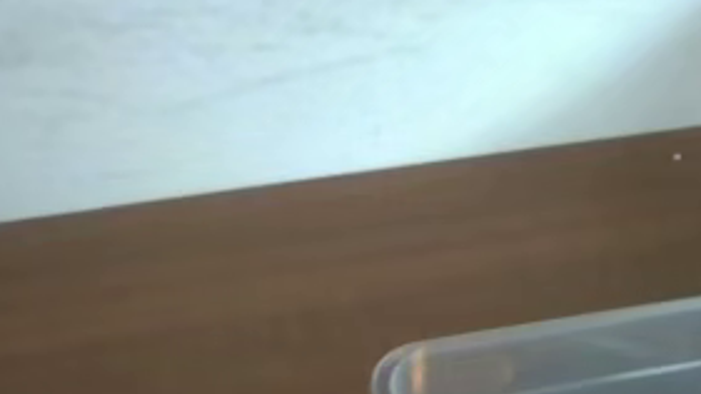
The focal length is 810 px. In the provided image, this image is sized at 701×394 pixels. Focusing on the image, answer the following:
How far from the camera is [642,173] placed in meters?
0.607

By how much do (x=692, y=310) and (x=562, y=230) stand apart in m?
0.230

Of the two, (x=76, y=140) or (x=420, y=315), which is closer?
(x=420, y=315)

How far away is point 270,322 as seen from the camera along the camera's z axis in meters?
0.485

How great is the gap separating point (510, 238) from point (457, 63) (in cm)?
14.2

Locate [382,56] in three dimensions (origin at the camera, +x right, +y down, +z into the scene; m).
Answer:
(0.025, -0.100, 0.592)

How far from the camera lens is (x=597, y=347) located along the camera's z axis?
0.317 metres

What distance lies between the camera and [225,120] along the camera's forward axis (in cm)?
59.6

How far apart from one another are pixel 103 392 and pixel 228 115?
0.744 feet

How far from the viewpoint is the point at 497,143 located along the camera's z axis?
0.643 m

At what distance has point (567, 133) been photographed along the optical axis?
0.648 m

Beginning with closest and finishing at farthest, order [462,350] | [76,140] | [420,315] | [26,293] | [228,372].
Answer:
[462,350]
[228,372]
[420,315]
[26,293]
[76,140]

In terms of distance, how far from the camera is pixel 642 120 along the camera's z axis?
0.655 metres

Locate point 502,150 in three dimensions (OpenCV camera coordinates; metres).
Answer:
(0.123, -0.037, 0.646)

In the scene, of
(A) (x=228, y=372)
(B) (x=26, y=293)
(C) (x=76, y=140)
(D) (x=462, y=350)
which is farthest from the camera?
(C) (x=76, y=140)

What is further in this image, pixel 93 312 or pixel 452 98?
pixel 452 98

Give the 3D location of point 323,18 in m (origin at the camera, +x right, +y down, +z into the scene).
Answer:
(-0.017, -0.122, 0.572)

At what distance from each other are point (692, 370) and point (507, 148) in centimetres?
33.5

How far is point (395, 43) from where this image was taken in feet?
1.933

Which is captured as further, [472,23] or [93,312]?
[472,23]

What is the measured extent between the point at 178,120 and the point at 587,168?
30.7cm

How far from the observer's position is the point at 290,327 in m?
0.481

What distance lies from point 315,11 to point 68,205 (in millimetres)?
227
